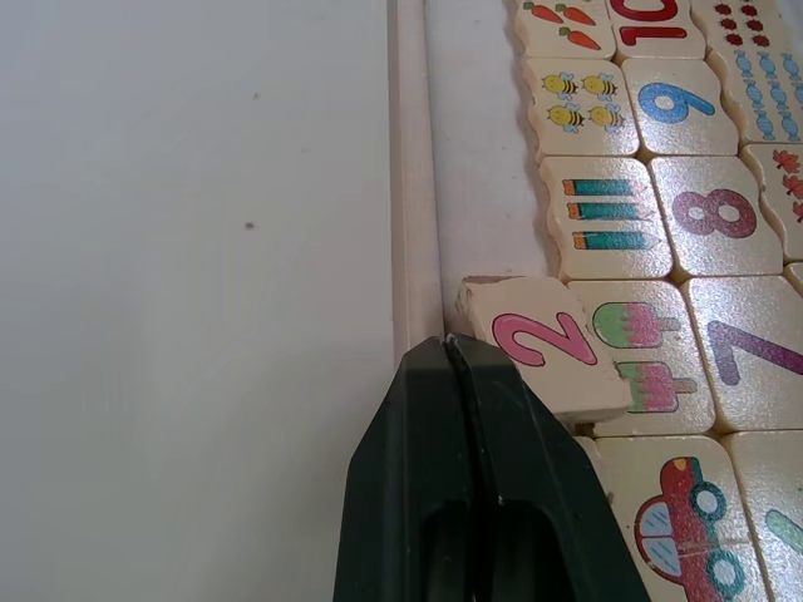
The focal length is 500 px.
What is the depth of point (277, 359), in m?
0.11
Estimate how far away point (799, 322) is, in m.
0.11
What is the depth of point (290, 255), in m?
0.12
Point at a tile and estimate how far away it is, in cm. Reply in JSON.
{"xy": [640, 319], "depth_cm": 10.9}
